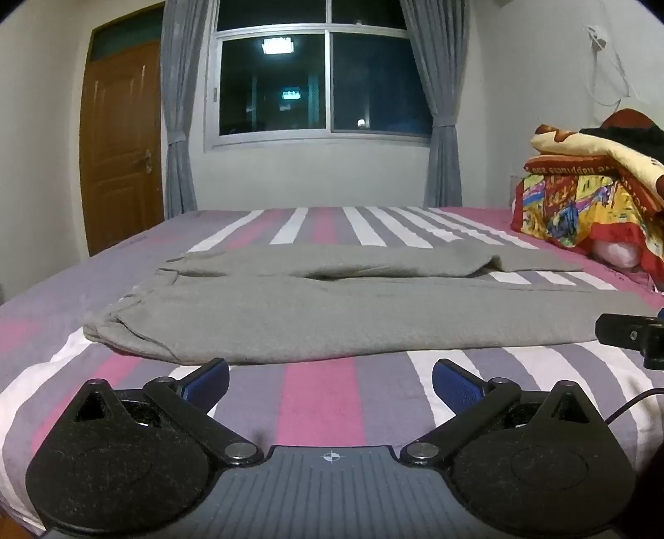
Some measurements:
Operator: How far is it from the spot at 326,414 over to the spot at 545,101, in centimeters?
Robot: 202.2 cm
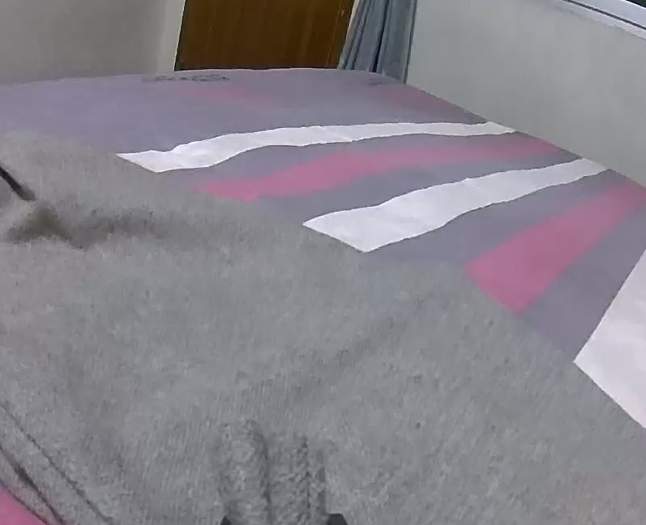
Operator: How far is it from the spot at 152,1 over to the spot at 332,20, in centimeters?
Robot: 82.8 cm
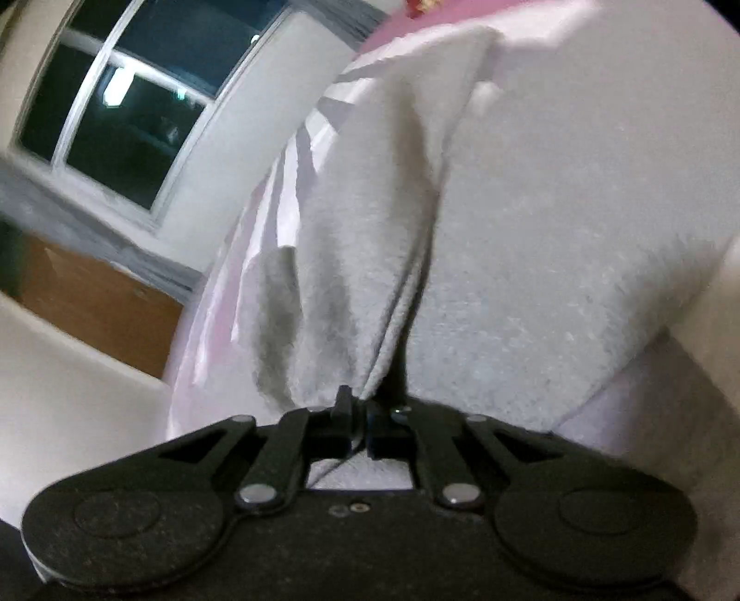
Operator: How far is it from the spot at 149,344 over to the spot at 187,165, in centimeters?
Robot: 135.2 cm
